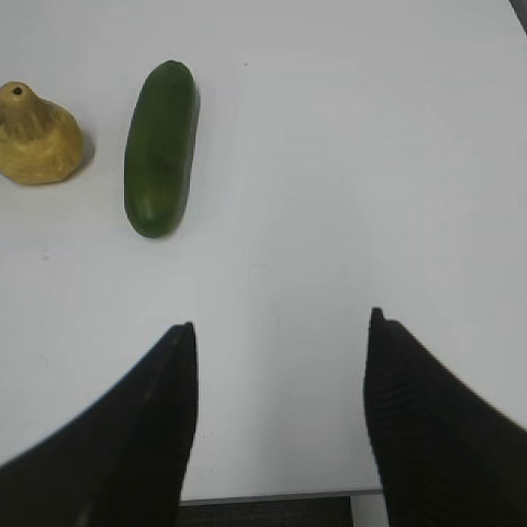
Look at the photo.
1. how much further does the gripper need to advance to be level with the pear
The approach-axis offset between the TCP and the pear is 11.5 inches.
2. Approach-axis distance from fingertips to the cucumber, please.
Ignoring sideways offset, the cucumber is ahead of the fingertips along the gripper's pointing direction by 12.0 inches.
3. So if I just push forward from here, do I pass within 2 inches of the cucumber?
Nope
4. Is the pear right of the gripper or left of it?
The side of the gripper that the pear is on is the left.
